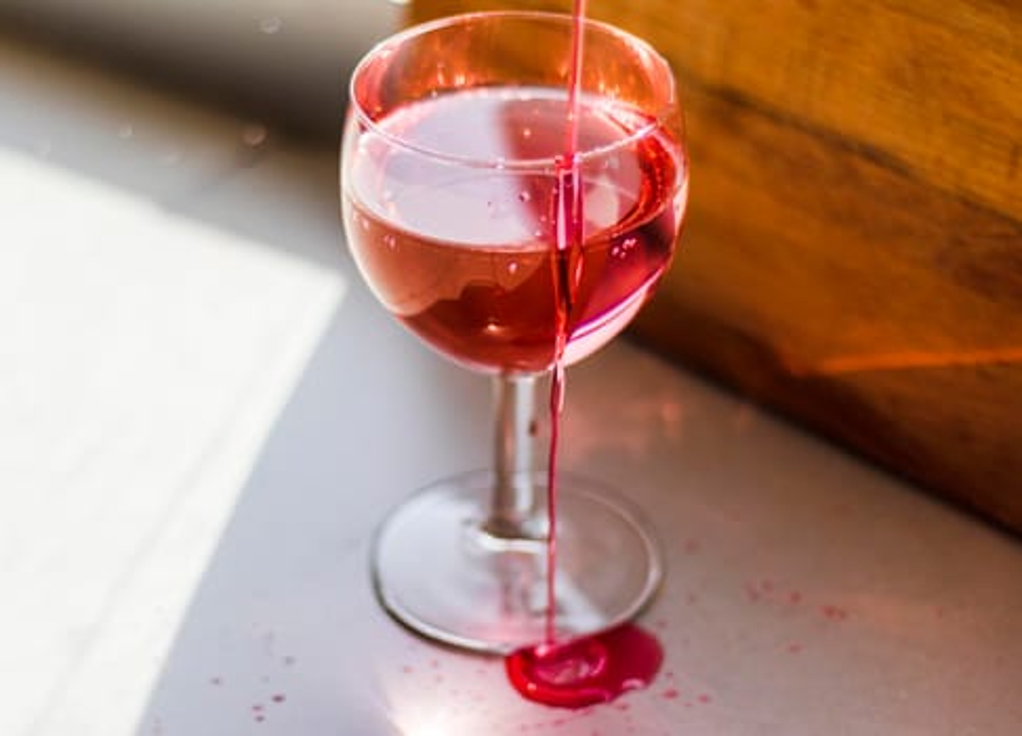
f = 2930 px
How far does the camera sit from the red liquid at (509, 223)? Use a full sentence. From the look of it, the red liquid at (509, 223) is 61.1 centimetres from the camera.
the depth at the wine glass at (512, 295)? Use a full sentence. From the viewpoint of this photo, the wine glass at (512, 295) is 61.1 centimetres away.
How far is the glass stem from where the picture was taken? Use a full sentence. From the lens, the glass stem is about 67.8 centimetres away.
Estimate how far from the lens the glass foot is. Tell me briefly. The depth of the glass foot is 67.2 centimetres.
